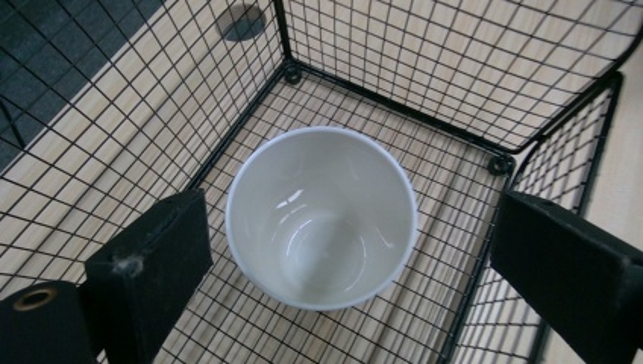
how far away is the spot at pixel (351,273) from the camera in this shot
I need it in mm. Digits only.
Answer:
219
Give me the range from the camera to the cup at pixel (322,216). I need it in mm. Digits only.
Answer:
234
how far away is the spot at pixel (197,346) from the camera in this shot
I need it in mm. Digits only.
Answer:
207
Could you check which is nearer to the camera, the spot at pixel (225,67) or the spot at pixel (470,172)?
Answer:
spot at pixel (470,172)
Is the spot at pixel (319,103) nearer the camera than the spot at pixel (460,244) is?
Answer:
nope
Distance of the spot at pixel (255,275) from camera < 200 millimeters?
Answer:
yep
